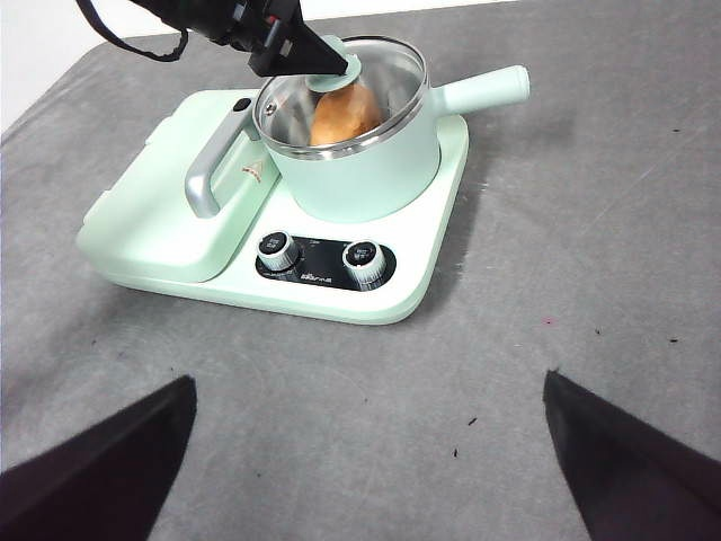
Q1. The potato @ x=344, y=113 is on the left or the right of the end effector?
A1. Left.

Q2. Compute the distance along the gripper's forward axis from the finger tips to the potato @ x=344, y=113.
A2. Around 35 cm.

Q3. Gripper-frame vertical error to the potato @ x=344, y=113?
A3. Up: 4 cm.

